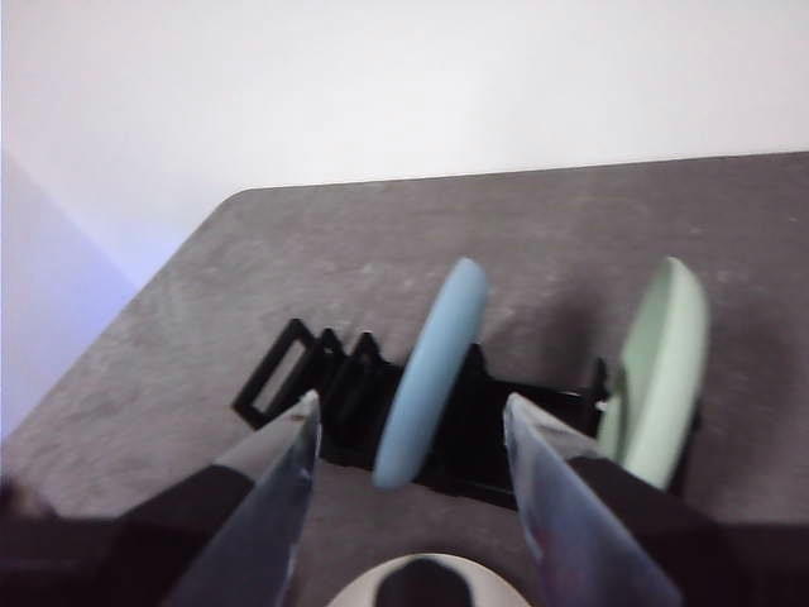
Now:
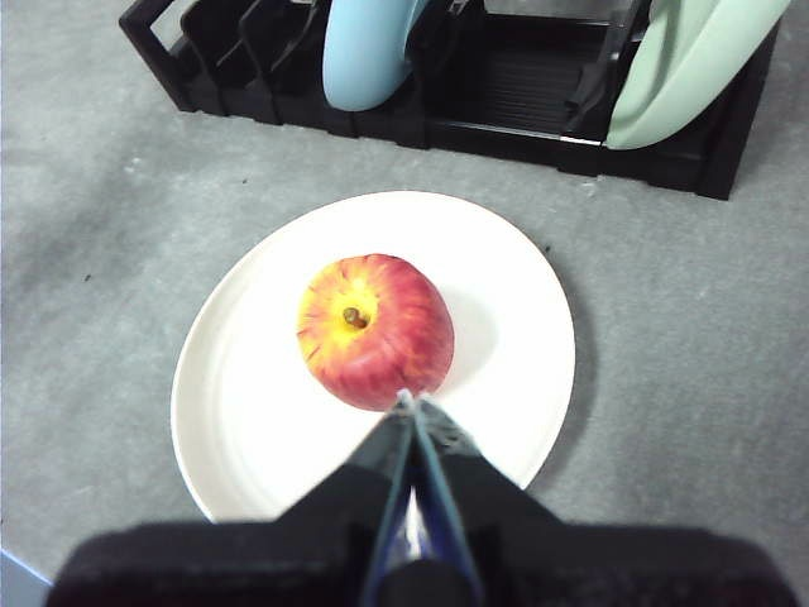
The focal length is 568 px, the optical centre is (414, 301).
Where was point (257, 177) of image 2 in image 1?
[330, 516]
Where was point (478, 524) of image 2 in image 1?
on the gripper
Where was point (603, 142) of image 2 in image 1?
hidden
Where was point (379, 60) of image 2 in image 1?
[412, 469]
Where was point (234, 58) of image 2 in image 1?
hidden
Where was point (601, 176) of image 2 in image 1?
hidden
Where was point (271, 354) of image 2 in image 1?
out of view
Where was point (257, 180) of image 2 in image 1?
[330, 519]
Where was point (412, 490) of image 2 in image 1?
on the gripper
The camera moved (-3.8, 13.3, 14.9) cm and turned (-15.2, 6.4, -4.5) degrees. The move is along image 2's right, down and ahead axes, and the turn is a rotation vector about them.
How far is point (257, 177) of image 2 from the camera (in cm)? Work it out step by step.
Same point in image 1: (330, 516)
Lens distortion: small
With the camera's turn undone = (330, 516) rotated by (15.2, -6.4, 4.5) degrees = (260, 350)
Shift in y = 350 - 177 = 173 px
Pixels from centre = 350 - 301 = 49 px
Depth = (focal length · move down - pixels from centre · move ahead) / shift = (568 · 13.3 - 49 · 14.9) / 173 = (7554.4 - 730.1) / 173 = 6824.3 / 173 = 39.4 cm
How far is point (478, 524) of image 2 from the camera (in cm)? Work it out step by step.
Same point in image 1: it moves with the camera, so can't triangulate
Depth ≈ 7.8 cm
